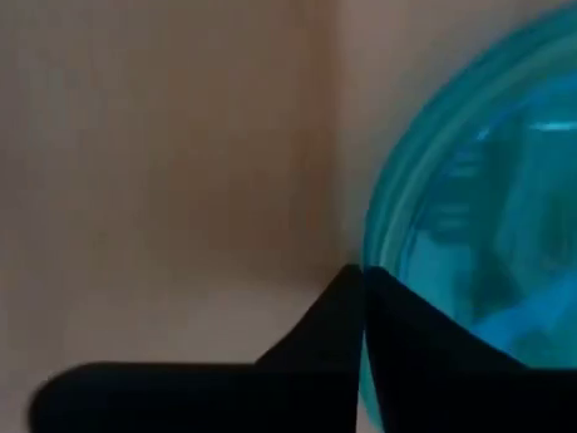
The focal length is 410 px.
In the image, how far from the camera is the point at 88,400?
0.036 meters

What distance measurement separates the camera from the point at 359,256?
11.2cm

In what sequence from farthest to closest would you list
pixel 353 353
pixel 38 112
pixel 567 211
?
pixel 567 211
pixel 38 112
pixel 353 353

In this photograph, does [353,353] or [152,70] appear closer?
[353,353]

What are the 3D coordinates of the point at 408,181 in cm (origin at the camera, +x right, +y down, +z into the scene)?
(3.2, -0.9, 10.5)

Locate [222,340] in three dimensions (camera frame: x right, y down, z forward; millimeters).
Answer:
(-17, 33, 111)

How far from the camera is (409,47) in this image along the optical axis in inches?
3.87

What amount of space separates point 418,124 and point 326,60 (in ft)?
0.094

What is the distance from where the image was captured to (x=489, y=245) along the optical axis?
110 mm

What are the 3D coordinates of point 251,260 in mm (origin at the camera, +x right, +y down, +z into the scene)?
(-9, 11, 106)

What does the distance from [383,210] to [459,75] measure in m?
0.040

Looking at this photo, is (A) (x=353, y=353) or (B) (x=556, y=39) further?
(B) (x=556, y=39)

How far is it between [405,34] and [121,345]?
104 millimetres

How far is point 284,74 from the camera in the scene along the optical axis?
94 mm

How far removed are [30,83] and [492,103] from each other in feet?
0.340

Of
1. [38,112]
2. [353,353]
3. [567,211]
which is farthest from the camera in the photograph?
[567,211]

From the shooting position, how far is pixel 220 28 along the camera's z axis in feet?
0.287

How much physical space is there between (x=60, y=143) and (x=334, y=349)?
0.069m

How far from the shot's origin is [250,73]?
92 mm

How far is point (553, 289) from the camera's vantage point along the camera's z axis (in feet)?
0.375

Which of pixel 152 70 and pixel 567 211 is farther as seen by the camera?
pixel 567 211

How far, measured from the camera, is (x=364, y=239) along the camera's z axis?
109mm
